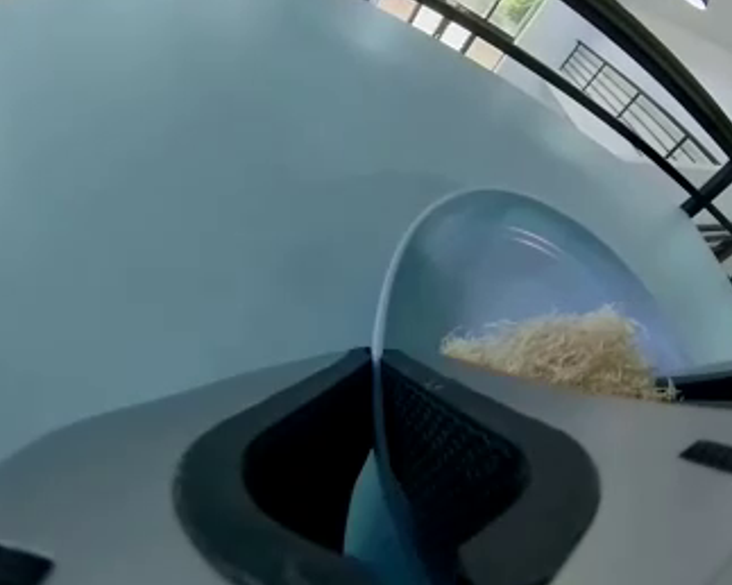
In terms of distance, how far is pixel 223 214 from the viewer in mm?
143

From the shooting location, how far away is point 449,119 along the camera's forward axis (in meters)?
0.300

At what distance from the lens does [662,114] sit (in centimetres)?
330.0

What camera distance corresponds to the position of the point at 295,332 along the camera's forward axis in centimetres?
13.6

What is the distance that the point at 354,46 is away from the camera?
299mm

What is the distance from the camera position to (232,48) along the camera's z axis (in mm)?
203

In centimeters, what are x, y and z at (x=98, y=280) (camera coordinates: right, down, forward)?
(-9.5, 0.1, 10.7)

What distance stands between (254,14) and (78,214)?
27.1 cm

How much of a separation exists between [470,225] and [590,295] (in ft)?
0.365

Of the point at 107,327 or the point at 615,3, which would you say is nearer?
the point at 107,327

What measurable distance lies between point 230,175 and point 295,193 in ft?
0.113

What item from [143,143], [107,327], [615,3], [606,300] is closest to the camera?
[107,327]

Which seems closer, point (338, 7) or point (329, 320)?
point (329, 320)

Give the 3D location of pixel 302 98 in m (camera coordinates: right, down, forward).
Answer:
(-0.047, -0.134, 0.210)

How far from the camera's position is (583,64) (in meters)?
4.828

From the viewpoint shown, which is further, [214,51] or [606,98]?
[606,98]

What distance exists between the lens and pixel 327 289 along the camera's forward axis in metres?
0.151

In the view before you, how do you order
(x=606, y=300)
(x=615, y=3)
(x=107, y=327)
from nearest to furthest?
(x=107, y=327)
(x=606, y=300)
(x=615, y=3)

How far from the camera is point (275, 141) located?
179 millimetres

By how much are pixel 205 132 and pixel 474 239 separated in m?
0.159

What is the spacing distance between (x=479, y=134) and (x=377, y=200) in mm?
194

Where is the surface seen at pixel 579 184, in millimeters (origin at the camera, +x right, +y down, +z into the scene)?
(269, -121, 369)

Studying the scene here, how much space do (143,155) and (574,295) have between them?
0.870 feet
